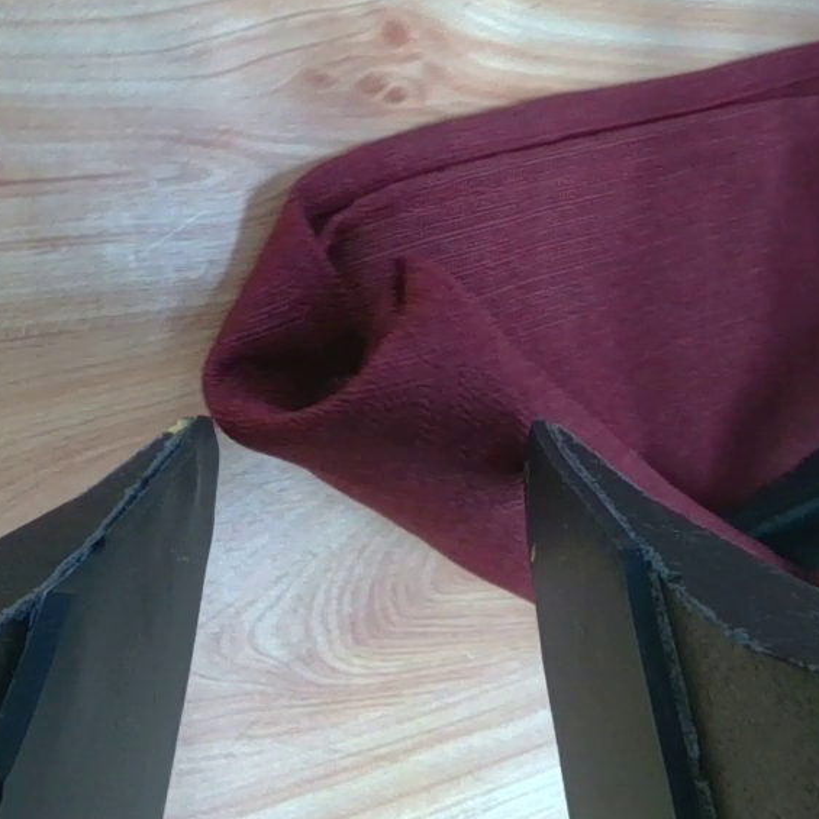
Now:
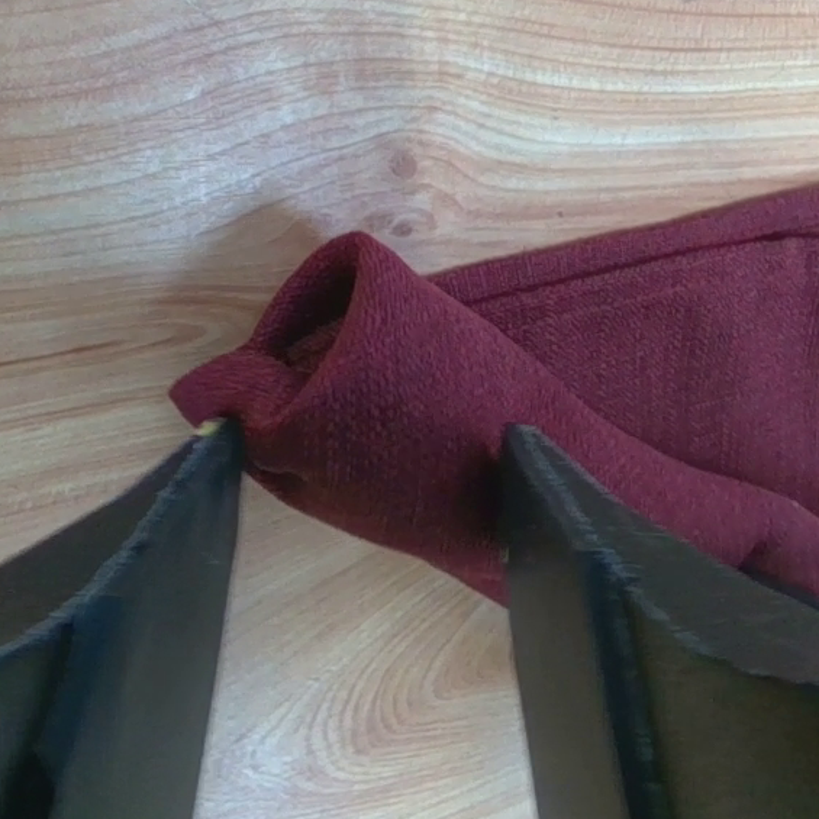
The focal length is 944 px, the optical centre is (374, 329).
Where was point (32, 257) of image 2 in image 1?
[47, 78]
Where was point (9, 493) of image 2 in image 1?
[17, 317]
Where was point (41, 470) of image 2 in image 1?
[48, 296]
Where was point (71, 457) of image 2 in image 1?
[78, 286]
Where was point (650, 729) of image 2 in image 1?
on the gripper
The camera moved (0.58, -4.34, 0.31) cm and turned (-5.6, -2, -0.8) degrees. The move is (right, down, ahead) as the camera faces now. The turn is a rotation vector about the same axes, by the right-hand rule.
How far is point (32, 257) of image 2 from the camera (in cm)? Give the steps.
In image 1: (47, 78)
Lens distortion: small
With the camera's turn undone = (47, 78) rotated by (5.6, 2, 0.8) degrees = (78, -25)
Parallax in y = -25 - 257 = -282 px
Pixels from centre = -25 - 329 = -354 px
Depth = (focal length * move down - pixels from centre * move ahead) / parallax = (944 * (-4.34) - (-354) * 0.31) / (-282) = (-4096.96 - (-109.74)) / (-282) = -3987.22 / (-282) = 14.1 cm
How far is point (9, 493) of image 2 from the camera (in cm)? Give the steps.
In image 1: (17, 317)
Lens distortion: small
With the camera's turn undone = (17, 317) rotated by (5.6, 2, 0.8) degrees = (53, 220)
Parallax in y = 220 - 493 = -273 px
Pixels from centre = 220 - 329 = -109 px
Depth = (focal length * move down - pixels from centre * move ahead) / parallax = (944 * (-4.34) - (-109) * 0.31) / (-273) = (-4096.96 - (-33.79)) / (-273) = -4063.17 / (-273) = 14.9 cm
